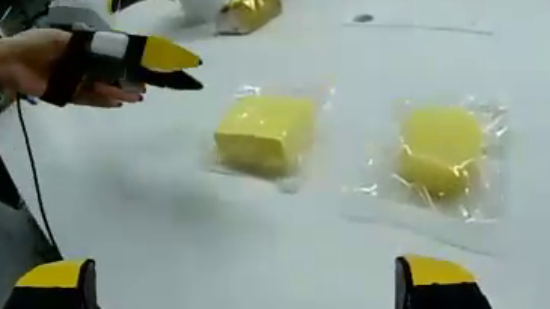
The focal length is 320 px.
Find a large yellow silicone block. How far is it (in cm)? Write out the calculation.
Pixel: (264, 134)
Edge pixels: (216, 132), (312, 138)
Span in the image = sqrt((312 - 216)^2 + (138 - 132)^2) = 96 px
True span: about 9.7 cm
Distance from the camera = focal length * true span / span in the image = 320 * 9.7 / 96 = 32.3 cm
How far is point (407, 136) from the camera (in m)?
0.238
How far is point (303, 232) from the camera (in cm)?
24.5
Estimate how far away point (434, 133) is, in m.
0.227
